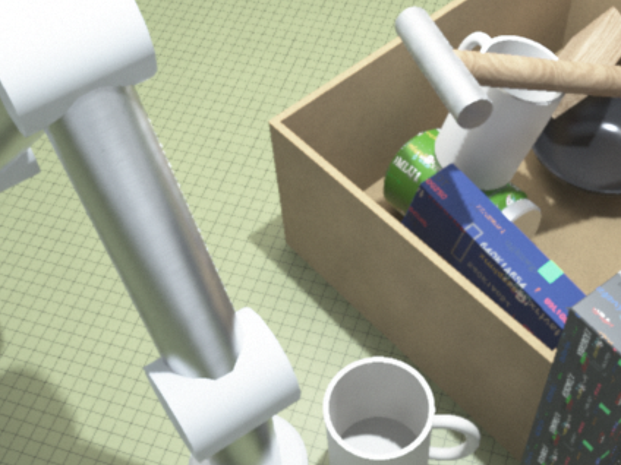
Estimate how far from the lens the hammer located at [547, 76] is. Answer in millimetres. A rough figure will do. The depth is 680 millimetres.
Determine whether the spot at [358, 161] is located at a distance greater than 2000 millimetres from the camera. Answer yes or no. No
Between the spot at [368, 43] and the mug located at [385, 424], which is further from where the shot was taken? It's the spot at [368, 43].
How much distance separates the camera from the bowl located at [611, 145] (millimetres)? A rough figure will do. 915 millimetres.
